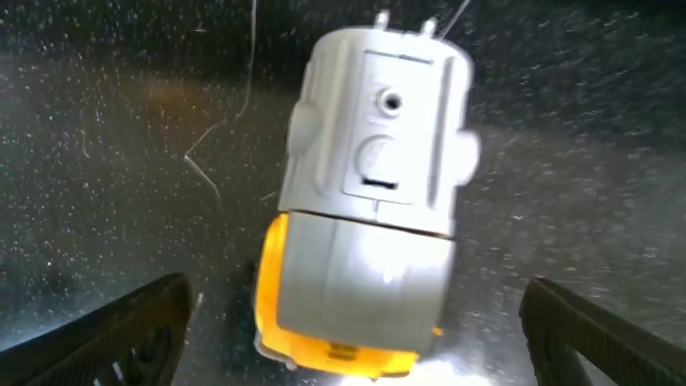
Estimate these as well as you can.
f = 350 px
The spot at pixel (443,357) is 0 cm above the table.
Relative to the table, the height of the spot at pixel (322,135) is 7 cm.
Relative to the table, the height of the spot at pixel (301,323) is 7 cm.
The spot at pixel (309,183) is 7 cm above the table.
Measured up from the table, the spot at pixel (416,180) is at 7 cm.
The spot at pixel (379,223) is 7 cm above the table.
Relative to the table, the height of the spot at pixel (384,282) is 7 cm.
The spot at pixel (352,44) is 7 cm above the table.
